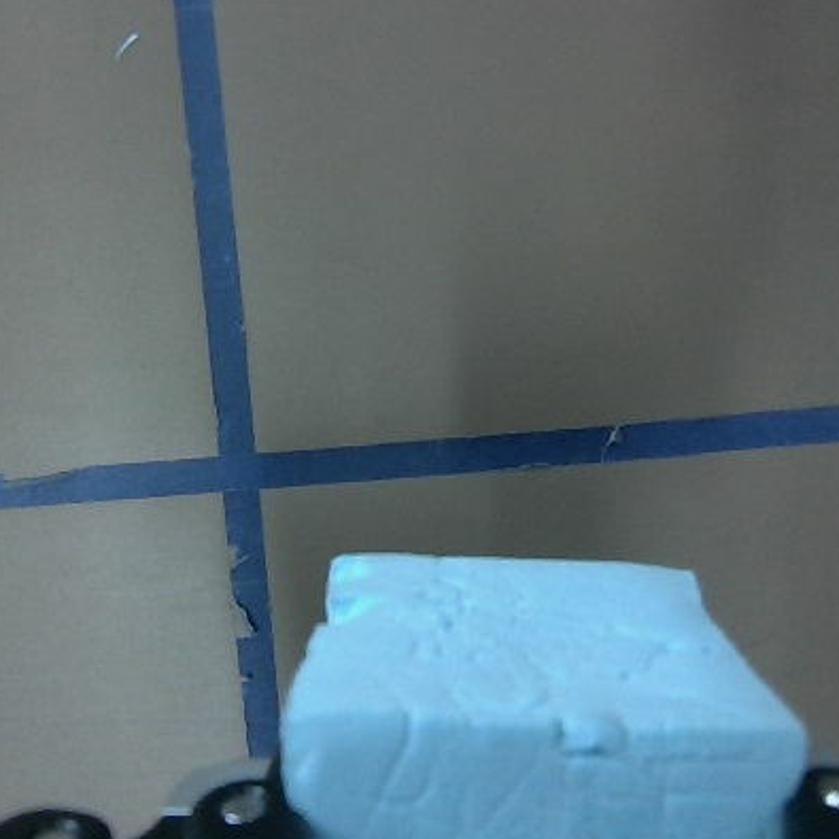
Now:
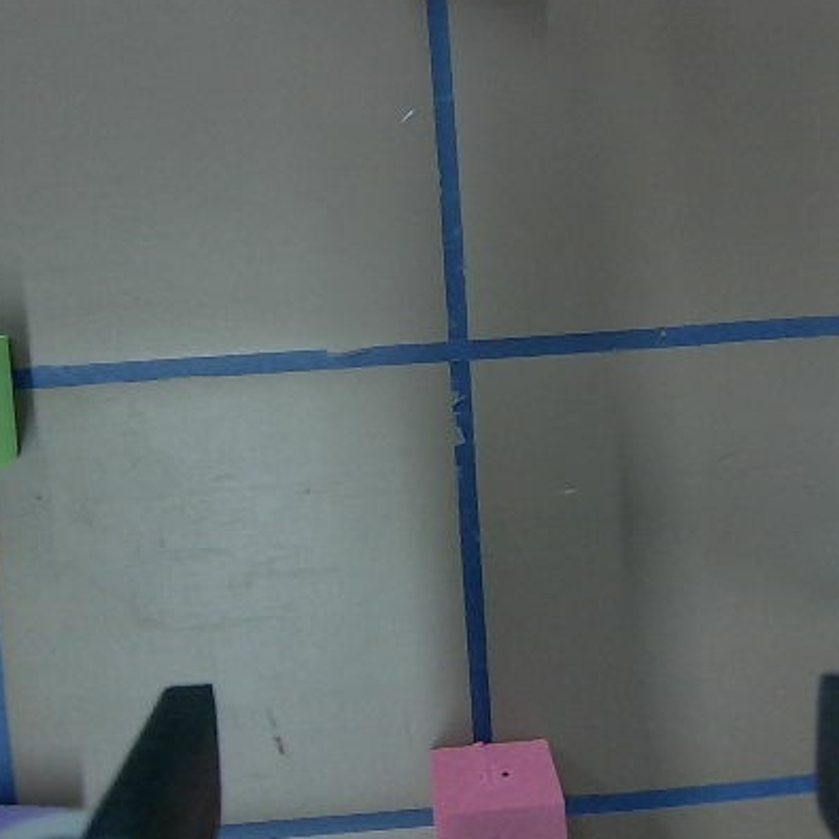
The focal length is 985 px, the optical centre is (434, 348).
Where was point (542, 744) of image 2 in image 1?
out of view
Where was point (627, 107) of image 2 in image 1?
[539, 17]
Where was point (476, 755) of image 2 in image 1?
out of view
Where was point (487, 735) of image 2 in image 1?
out of view
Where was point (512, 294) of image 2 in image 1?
[335, 369]
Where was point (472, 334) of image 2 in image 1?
[262, 443]
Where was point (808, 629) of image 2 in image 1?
out of view
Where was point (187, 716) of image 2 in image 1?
on the gripper
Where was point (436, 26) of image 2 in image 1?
out of view
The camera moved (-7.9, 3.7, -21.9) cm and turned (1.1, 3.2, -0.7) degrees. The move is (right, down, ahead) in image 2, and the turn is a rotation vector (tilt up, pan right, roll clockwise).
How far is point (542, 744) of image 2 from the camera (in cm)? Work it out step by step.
In image 1: out of view, so can't triangulate
Estimated depth ≈ 49.5 cm
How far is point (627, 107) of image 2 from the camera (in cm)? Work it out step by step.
In image 1: (539, 17)
Lens distortion: small
Corrected for the turn = (539, 17) rotated by (-1.1, -3.2, 0.7) degrees = (487, 40)
Disparity in x = 487 - 627 = -140 px
Pixels from centre = 487 - 434 = 53 px
Depth = (focal length * move right - pixels from centre * move ahead) / disparity = (985 * (-7.9) - 53 * (-21.9)) / (-140) = (-7781.5 - (-1160.7)) / (-140) = -6620.8 / (-140) = 47.3 cm
